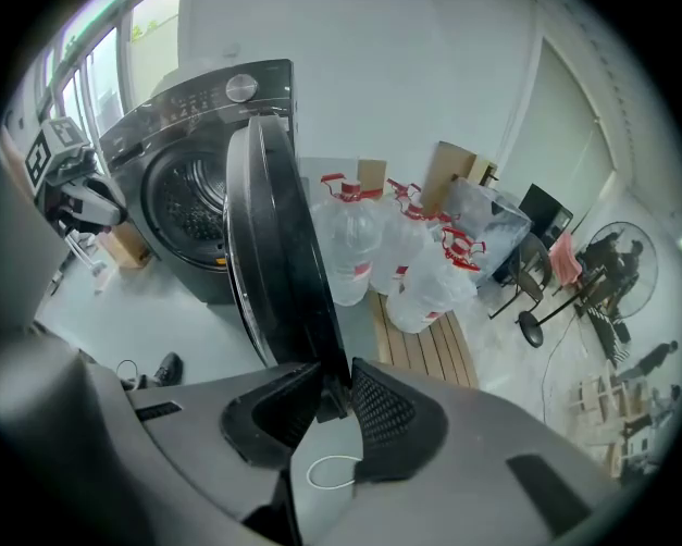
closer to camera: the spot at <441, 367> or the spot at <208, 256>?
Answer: the spot at <208, 256>
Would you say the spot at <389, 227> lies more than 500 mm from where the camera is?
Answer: yep
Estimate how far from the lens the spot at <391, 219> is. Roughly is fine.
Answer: 697 mm
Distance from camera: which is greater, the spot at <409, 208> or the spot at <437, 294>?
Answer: the spot at <409, 208>
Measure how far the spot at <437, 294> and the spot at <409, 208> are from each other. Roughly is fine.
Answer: 391 mm
